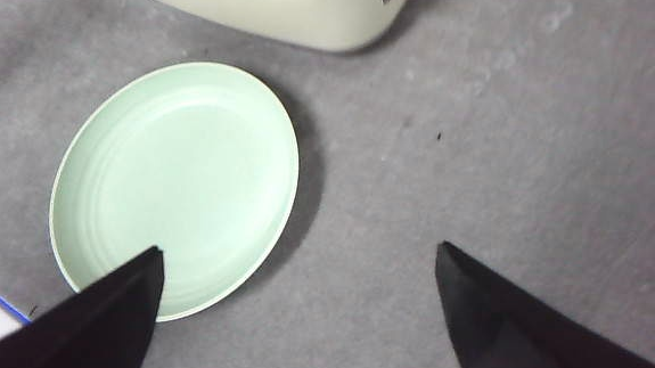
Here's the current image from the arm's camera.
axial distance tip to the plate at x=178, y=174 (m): 0.261
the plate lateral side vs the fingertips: left
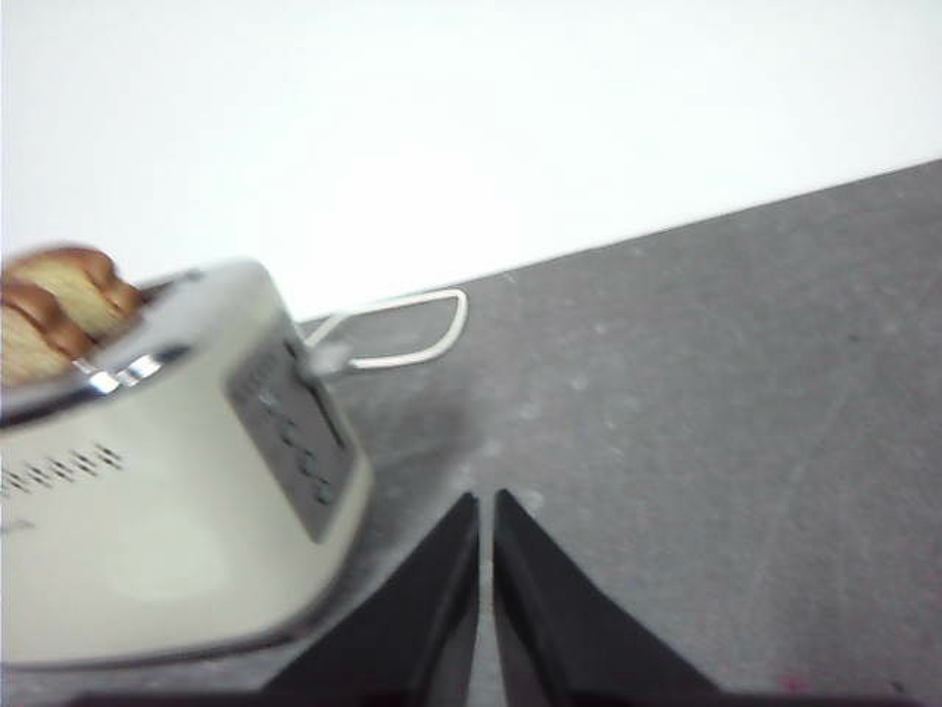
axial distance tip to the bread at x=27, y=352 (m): 0.195
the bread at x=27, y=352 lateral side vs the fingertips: left
